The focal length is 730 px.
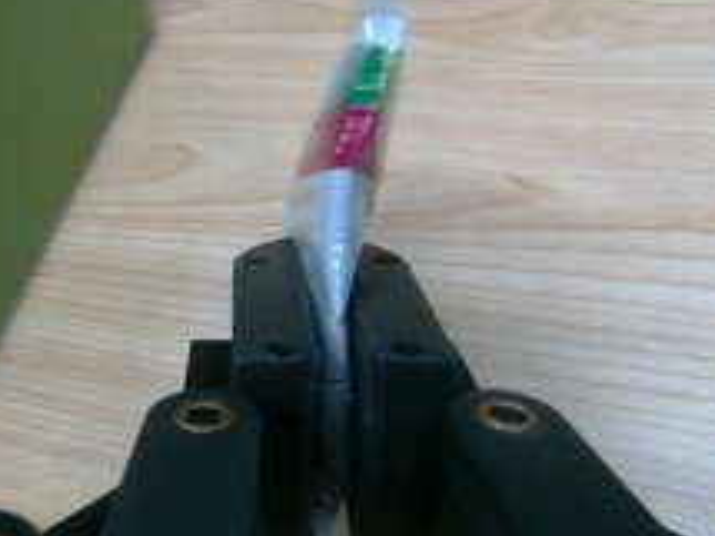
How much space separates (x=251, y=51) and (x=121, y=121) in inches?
1.71

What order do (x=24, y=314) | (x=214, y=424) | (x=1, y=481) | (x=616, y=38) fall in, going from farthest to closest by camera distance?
1. (x=616, y=38)
2. (x=24, y=314)
3. (x=1, y=481)
4. (x=214, y=424)

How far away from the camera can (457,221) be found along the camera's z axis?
17.2 centimetres

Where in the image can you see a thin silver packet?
[350, 158]

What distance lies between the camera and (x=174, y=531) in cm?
5.6

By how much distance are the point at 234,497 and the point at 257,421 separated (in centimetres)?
1.2

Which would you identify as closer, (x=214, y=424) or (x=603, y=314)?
(x=214, y=424)

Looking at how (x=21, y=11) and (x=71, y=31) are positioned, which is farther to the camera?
(x=71, y=31)

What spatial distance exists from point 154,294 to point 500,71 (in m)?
0.107

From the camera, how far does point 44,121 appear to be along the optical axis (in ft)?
0.543

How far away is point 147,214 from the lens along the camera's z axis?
0.583 feet

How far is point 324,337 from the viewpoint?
0.091m

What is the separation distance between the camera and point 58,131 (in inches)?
6.76

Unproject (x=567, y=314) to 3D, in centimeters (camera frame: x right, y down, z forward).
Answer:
(4.2, 1.0, 15.7)

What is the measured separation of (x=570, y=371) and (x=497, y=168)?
5.4cm

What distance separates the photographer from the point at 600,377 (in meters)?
0.149

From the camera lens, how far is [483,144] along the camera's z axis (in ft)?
0.605

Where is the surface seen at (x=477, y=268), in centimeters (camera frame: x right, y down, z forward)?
(2.5, 0.0, 16.4)
